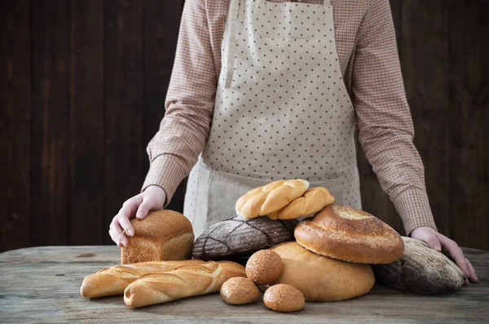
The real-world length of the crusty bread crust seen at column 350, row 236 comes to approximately 0.20 m.
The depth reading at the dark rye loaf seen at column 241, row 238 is 1.41 m.
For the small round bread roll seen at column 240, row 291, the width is 0.07 m.
